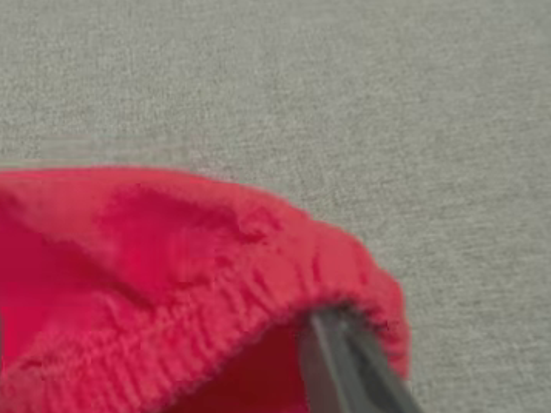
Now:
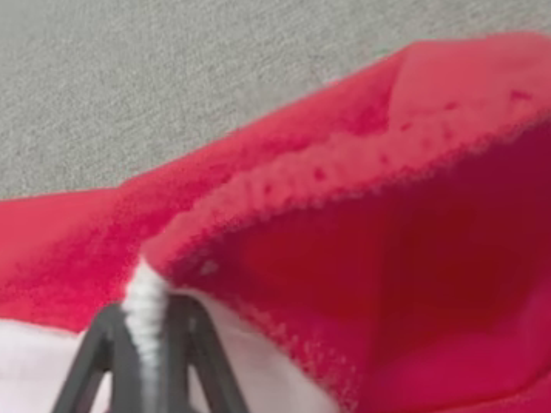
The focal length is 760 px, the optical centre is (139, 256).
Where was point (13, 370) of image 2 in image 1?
out of view
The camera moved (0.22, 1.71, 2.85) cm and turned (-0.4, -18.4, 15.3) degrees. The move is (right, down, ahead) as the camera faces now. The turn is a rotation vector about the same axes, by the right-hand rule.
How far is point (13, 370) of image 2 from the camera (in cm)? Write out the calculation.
Match in image 1: out of view, so can't triangulate
Depth ≈ 14.8 cm
